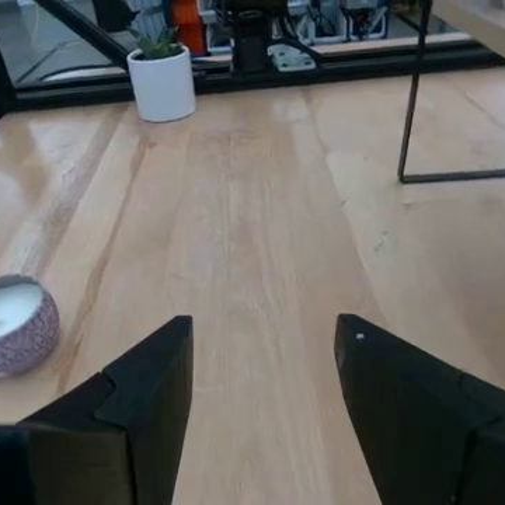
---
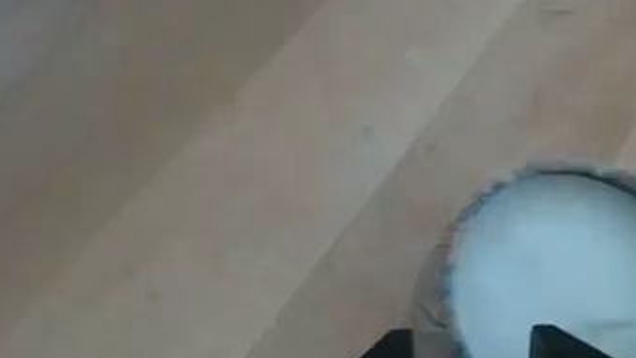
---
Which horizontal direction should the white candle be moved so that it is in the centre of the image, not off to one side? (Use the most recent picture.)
left
